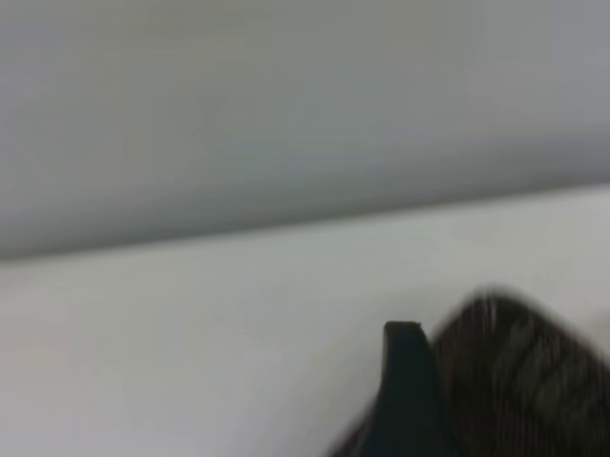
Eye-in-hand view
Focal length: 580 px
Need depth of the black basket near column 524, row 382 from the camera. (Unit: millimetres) 518 millimetres
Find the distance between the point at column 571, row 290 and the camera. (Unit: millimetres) 609 millimetres
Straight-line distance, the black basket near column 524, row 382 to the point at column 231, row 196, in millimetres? 365 millimetres
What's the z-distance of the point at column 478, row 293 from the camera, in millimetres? 607 millimetres
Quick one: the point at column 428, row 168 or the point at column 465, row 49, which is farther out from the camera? the point at column 428, row 168
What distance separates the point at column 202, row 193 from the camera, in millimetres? 659 millimetres
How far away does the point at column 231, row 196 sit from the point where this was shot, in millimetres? 673 millimetres
